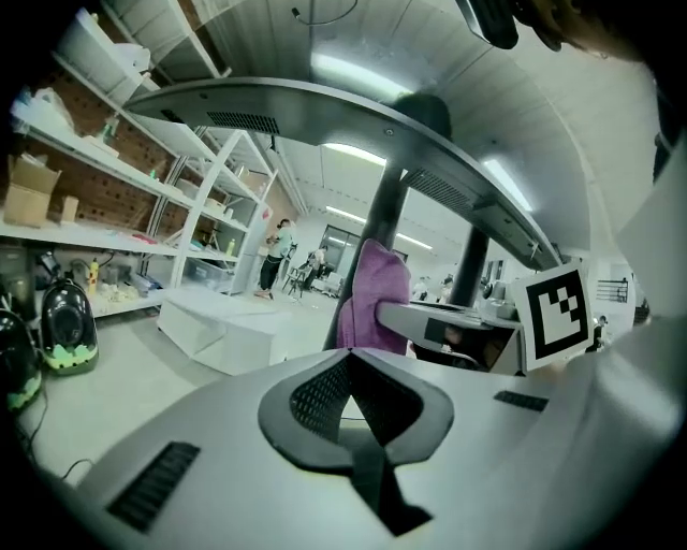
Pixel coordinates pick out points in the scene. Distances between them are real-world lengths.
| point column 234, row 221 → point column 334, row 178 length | 2.6 m. |
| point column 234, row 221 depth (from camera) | 1.6 m. |
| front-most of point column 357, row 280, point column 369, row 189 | Point column 357, row 280. |
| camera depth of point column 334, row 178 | 3.4 m. |
